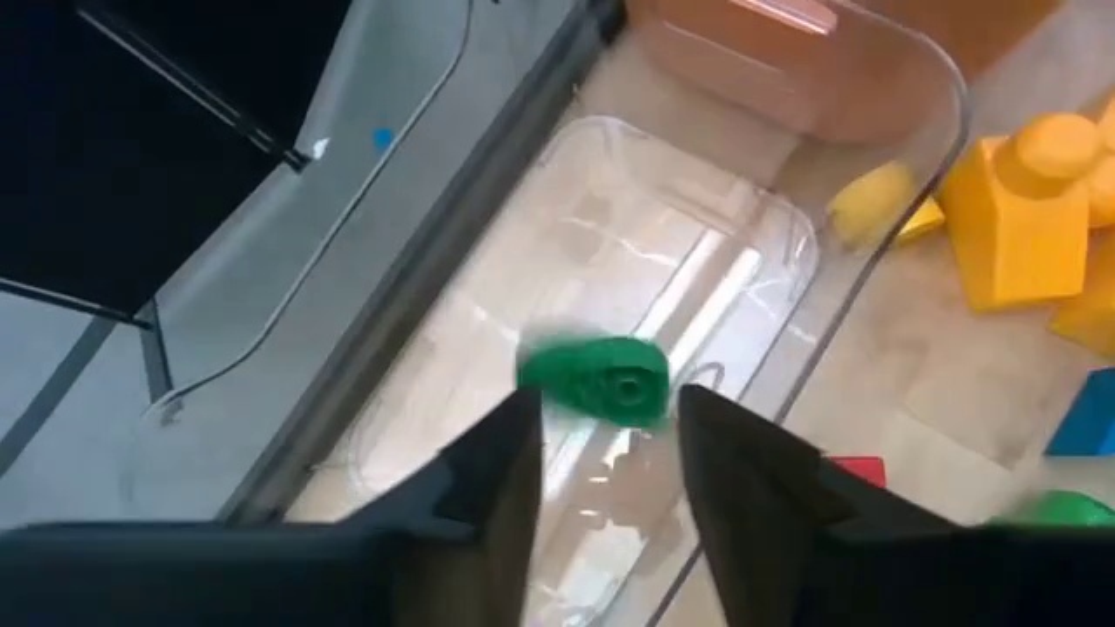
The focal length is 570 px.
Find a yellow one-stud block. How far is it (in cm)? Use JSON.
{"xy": [1016, 201], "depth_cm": 21.0}
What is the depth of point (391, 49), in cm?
137.0
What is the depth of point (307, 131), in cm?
136.5
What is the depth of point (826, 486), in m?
0.066
